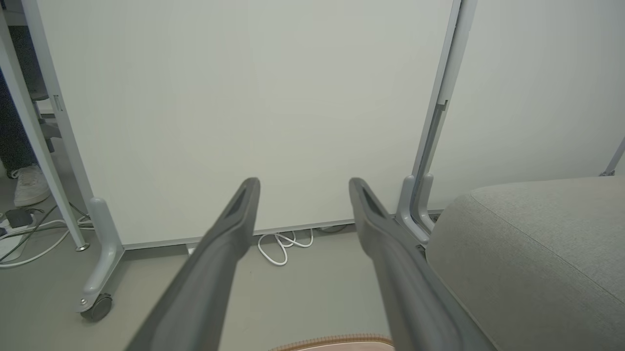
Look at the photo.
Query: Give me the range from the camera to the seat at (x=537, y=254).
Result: That's 386 millimeters.
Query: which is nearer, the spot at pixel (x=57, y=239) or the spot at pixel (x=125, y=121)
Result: The spot at pixel (x=125, y=121) is nearer.
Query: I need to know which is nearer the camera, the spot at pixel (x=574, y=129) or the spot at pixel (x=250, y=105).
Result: the spot at pixel (x=250, y=105)
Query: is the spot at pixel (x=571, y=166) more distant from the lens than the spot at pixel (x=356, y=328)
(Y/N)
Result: Y
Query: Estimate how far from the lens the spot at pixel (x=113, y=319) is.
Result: The camera is 566 millimeters from the spot at pixel (x=113, y=319).
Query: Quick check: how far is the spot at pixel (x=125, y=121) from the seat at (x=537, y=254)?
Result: Estimated: 891 millimeters.
